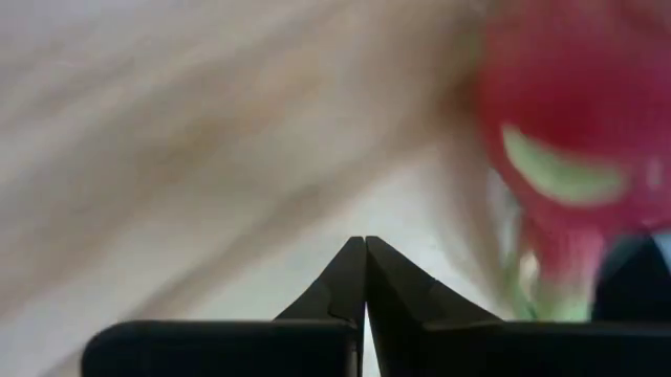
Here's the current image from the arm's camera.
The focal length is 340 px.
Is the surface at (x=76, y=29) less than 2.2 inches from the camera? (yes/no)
No

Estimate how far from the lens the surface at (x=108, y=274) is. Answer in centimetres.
10.2 centimetres

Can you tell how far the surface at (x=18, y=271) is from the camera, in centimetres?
9.4 centimetres

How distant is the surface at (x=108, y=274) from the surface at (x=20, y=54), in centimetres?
6.2 centimetres

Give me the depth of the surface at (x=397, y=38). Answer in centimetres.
11.4 centimetres

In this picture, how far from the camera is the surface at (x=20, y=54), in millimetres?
81 millimetres

